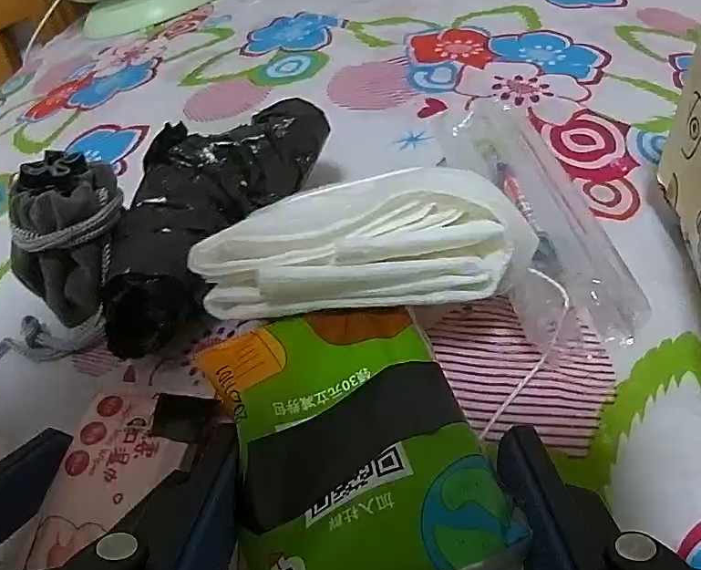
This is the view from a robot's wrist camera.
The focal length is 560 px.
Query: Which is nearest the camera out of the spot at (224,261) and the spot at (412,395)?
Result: The spot at (412,395)
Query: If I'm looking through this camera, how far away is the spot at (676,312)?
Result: 0.153m
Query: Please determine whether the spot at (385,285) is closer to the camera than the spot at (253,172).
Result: Yes
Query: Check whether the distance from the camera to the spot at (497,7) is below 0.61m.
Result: Yes
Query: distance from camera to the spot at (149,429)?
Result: 0.145m
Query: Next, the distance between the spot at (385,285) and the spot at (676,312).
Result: 0.098m
